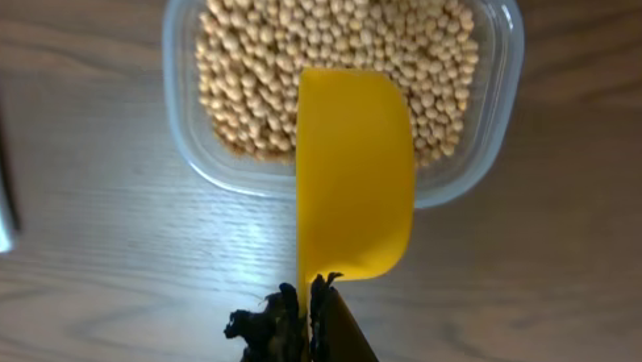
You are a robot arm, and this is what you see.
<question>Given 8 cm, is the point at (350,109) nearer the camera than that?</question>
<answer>No.</answer>
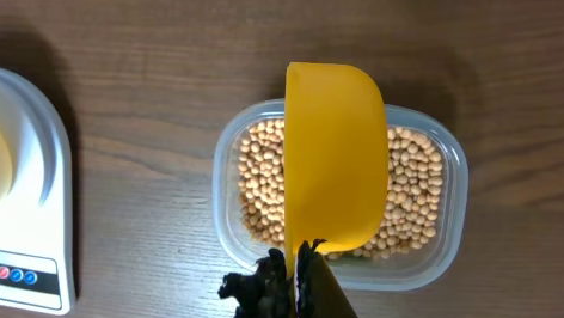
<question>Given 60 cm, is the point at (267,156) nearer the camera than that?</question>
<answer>Yes.</answer>
